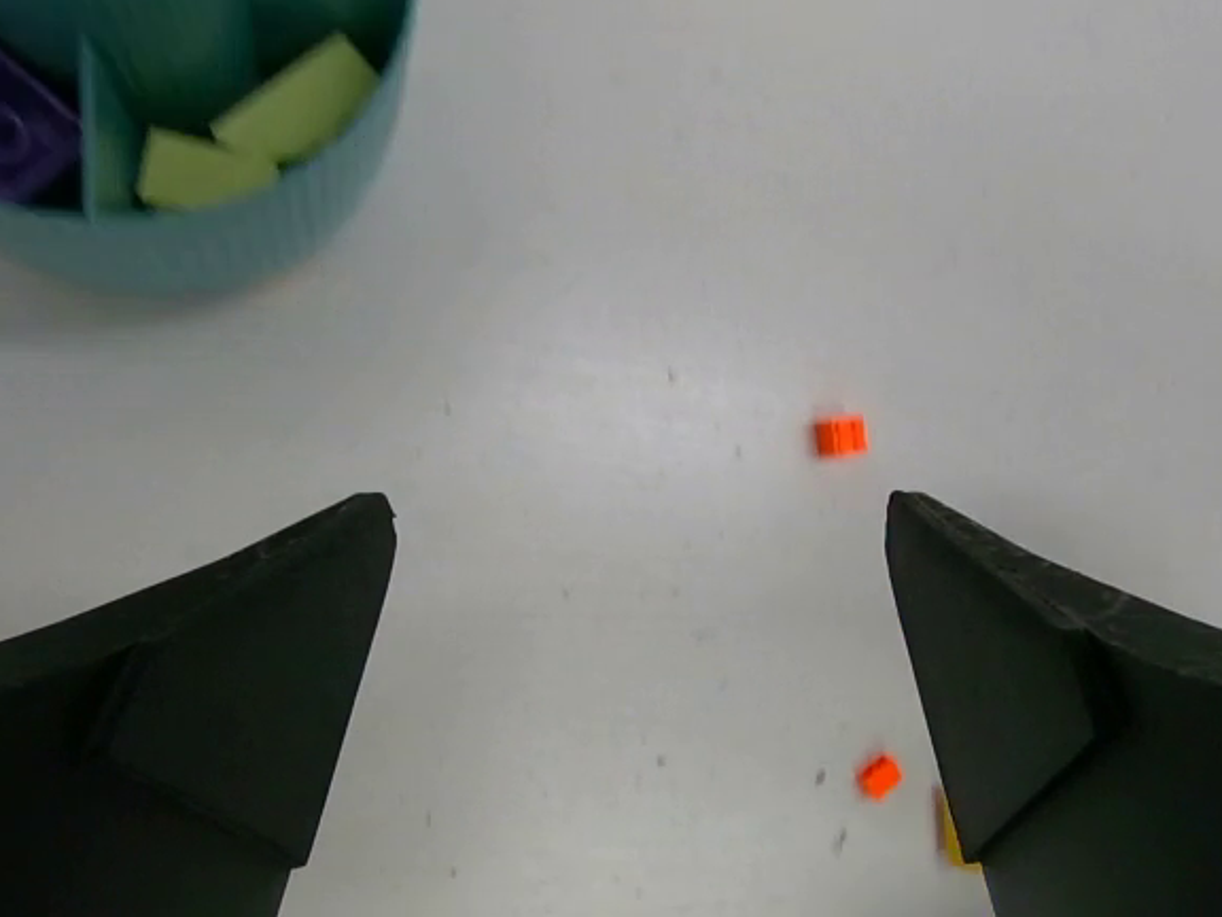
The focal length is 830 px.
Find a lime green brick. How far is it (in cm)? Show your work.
Position in the image: (300, 111)
Opposite edges: (246, 150), (366, 62)
Span in the image = sqrt((366 - 246)^2 + (150 - 62)^2) = 149 px
Physical span: about 4.3 cm
Distance = focal length * physical span / span in the image = 830 * 4.3 / 149 = 24.0 cm
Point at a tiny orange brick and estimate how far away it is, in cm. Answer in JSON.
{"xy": [879, 777], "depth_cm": 34.0}
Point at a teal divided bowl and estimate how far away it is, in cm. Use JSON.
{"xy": [162, 35], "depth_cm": 19.0}
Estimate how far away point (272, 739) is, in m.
0.106
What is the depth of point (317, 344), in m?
0.285
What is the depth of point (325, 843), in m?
0.269
